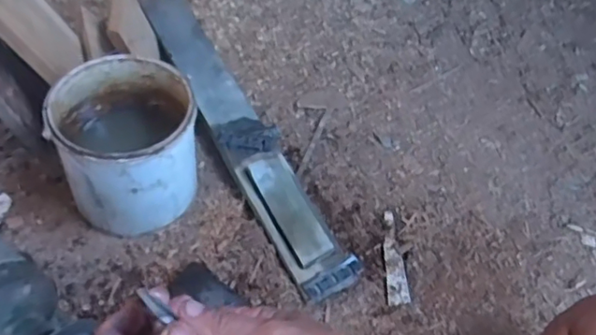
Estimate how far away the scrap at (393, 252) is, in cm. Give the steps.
Edge pixels: (384, 211), (400, 305)
Physical size: about 13.5 cm
Size in pixels = sqrt((400 - 384)^2 + (305 - 211)^2) = 95 px
Focal length: about 580 px
Depth = focal length * physical size / size in pixels = 580 * 13.5 / 95 = 82.4 cm
